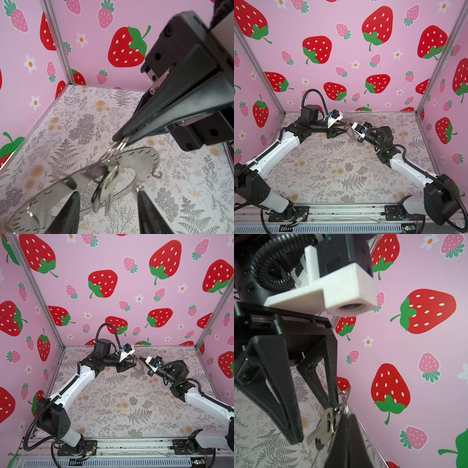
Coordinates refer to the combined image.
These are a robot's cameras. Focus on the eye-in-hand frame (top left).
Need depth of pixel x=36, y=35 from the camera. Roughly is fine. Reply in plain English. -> From where the picture was taken, pixel x=36, y=35 is about 542 millimetres away.
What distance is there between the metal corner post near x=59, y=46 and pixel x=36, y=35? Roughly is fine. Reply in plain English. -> A string stretched from the metal corner post near x=59, y=46 to pixel x=36, y=35 would measure 126 millimetres.
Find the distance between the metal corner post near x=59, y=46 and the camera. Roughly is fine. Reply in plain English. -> The metal corner post near x=59, y=46 sits 659 millimetres from the camera.
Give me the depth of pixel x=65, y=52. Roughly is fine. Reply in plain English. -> In this image, the depth of pixel x=65, y=52 is roughly 694 millimetres.
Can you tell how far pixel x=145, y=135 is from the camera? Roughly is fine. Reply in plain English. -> The camera is separated from pixel x=145, y=135 by 81 millimetres.
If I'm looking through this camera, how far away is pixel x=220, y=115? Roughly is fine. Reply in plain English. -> Relative to the camera, pixel x=220, y=115 sits at a depth of 110 millimetres.
